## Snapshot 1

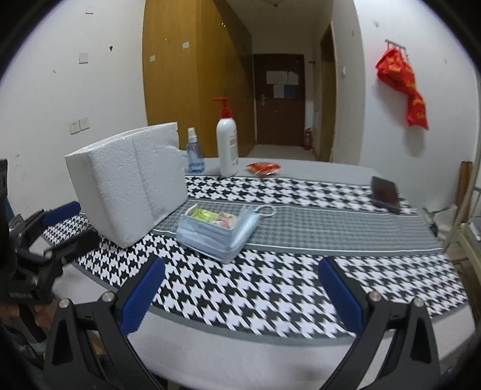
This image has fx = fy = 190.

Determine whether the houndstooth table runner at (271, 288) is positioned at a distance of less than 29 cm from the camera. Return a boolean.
true

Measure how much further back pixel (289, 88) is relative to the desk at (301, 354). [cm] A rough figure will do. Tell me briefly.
298 cm.

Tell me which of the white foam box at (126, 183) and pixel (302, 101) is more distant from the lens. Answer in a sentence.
That's pixel (302, 101).

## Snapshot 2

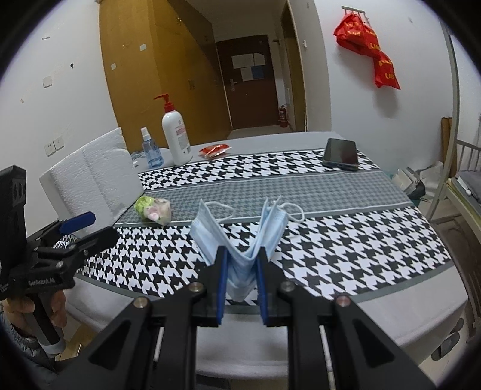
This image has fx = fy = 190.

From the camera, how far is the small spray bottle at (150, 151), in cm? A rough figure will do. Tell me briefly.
48 cm, roughly.

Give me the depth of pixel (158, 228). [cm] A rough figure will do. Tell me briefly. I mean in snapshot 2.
Looks like 27 cm.

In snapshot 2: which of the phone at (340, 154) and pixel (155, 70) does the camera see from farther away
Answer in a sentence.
Pixel (155, 70) sits farther back.

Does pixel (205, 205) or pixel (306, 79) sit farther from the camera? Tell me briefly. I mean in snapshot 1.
Pixel (306, 79), by depth.

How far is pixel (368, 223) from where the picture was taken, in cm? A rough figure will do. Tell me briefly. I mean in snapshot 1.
Somewhere near 27 cm.

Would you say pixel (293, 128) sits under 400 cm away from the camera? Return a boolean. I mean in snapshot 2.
true

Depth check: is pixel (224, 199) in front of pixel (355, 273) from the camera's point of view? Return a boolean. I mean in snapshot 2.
false

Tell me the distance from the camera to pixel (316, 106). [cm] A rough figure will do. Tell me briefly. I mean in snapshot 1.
Roughly 281 cm.

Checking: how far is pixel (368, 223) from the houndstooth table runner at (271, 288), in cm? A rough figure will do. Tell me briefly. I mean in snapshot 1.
Approximately 22 cm.

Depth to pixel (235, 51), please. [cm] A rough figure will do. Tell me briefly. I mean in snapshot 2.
Approximately 274 cm.

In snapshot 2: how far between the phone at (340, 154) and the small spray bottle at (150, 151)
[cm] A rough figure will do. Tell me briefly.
Looks like 50 cm.

